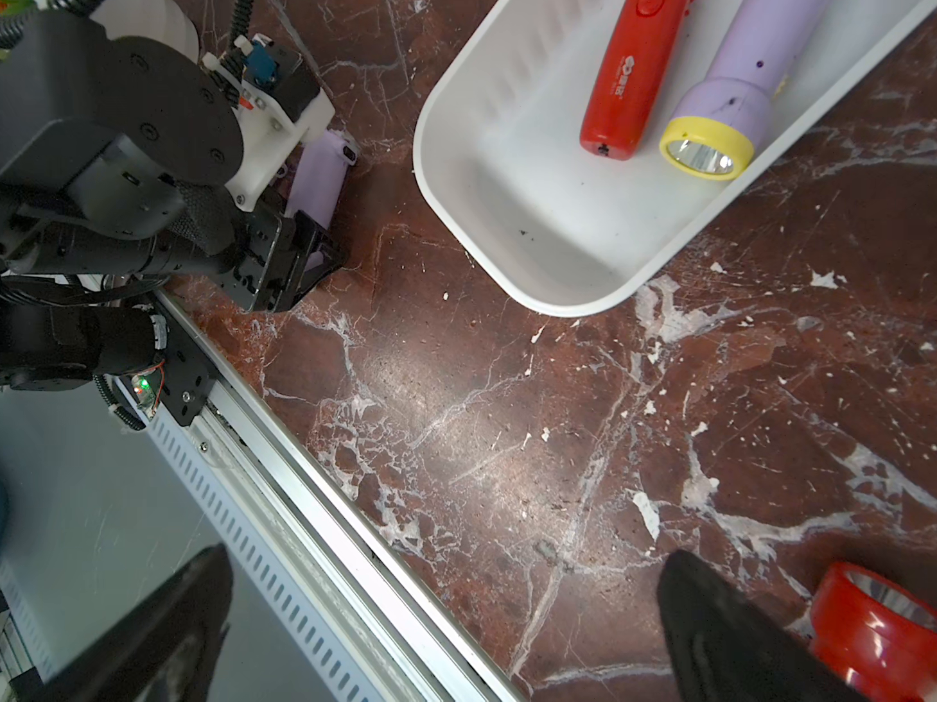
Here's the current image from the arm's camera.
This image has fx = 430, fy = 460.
(1) The lavender flashlight, left or right of the fingertips, and how much?
Solution: 135 mm right
(2) Find the gripper displacement, left-right and up-down in the camera view, that aligns it with the shallow white tub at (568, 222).
Solution: 84 mm right; 12 mm up
(3) image from the wrist: is it up or down to get on the lavender flashlight
Solution: Up
(4) Given the gripper's current pointing direction, how far ahead of the fingertips is the shallow white tub?
Solution: 227 mm
